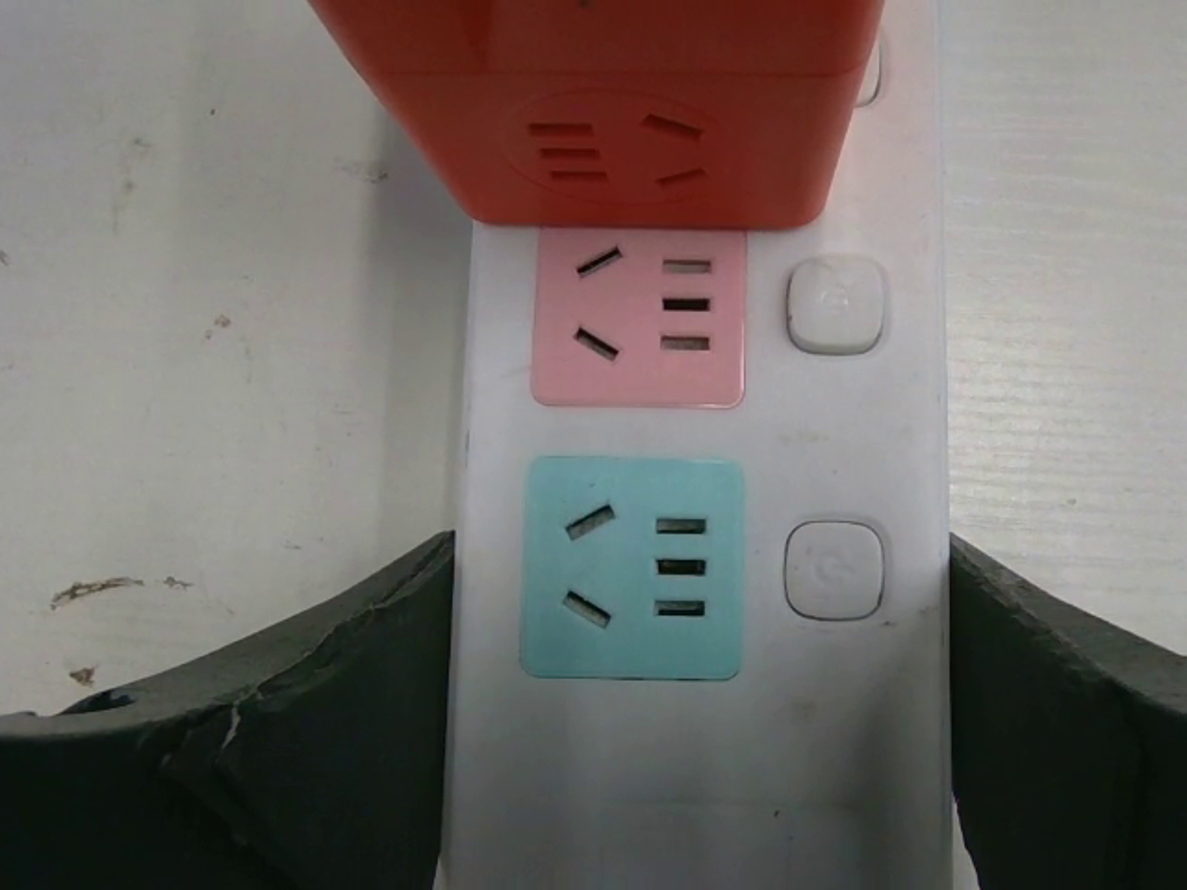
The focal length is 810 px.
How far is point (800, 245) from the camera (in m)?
0.130
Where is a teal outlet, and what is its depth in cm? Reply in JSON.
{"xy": [631, 566], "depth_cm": 12.3}
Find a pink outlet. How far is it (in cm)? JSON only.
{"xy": [638, 316], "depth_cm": 12.8}
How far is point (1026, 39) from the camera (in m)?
0.168
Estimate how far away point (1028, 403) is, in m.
0.160
